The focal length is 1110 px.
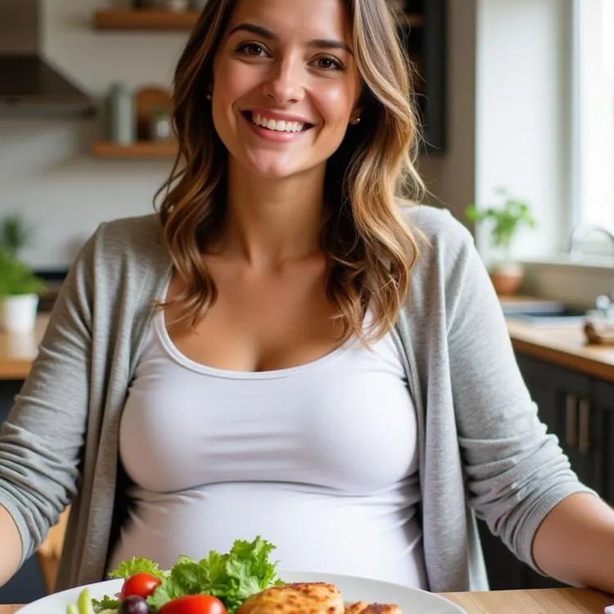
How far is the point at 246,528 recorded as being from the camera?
135 centimetres

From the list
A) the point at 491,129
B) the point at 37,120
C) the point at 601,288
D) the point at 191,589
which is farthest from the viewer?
the point at 37,120

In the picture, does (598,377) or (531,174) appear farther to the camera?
(531,174)

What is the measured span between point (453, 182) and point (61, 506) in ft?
12.4

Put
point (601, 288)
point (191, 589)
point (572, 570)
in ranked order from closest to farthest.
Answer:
point (191, 589), point (572, 570), point (601, 288)

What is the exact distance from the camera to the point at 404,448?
1439 millimetres

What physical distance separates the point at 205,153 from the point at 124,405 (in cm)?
42

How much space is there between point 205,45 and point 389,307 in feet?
1.47

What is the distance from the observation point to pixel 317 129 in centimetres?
151

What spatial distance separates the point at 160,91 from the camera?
5425 mm

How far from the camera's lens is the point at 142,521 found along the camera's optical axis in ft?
4.73

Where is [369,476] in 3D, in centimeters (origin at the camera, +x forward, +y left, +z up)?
(141, -8, -21)

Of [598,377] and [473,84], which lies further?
[473,84]

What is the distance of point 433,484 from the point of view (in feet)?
4.75

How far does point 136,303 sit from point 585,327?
55.6 inches

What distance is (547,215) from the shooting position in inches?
182

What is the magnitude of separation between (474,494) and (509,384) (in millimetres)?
152

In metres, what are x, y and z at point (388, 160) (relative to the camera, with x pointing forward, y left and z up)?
(1.62, -0.12, 0.21)

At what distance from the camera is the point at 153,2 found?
17.3 feet

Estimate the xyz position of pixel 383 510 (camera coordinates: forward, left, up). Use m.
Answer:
(1.43, -0.10, -0.26)

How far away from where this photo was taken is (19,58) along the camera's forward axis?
528 centimetres

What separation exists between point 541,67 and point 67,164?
2336 mm

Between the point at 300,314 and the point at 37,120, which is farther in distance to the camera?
the point at 37,120
